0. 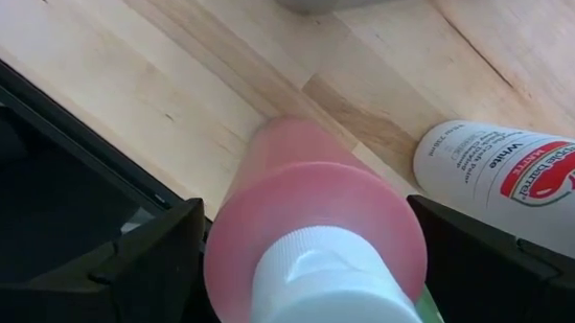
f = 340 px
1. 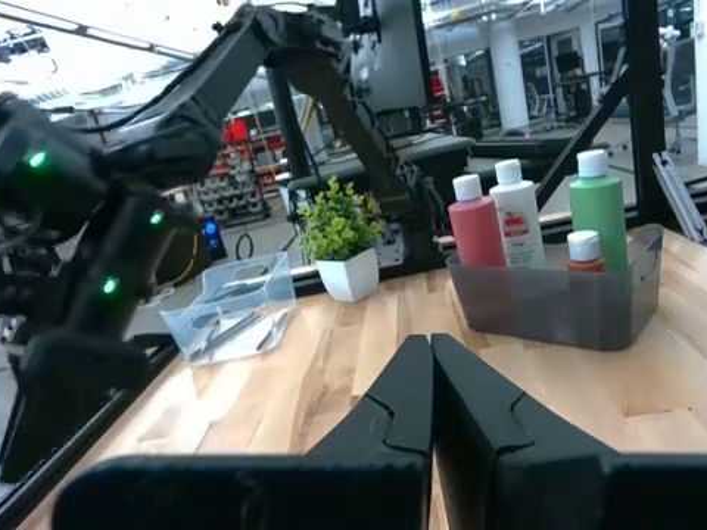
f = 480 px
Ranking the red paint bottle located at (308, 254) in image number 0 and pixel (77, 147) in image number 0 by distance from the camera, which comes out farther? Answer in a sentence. Between the red paint bottle located at (308, 254) in image number 0 and pixel (77, 147) in image number 0, the more distant from the lens is pixel (77, 147) in image number 0.
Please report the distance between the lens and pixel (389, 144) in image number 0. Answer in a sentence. Pixel (389, 144) in image number 0 is at a depth of 8.1 inches.
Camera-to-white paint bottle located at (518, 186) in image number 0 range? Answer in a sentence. Along the camera's viewing axis, the white paint bottle located at (518, 186) in image number 0 is 4.8 inches out.
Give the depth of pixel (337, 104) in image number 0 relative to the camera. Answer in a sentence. The camera is separated from pixel (337, 104) in image number 0 by 7.9 inches.
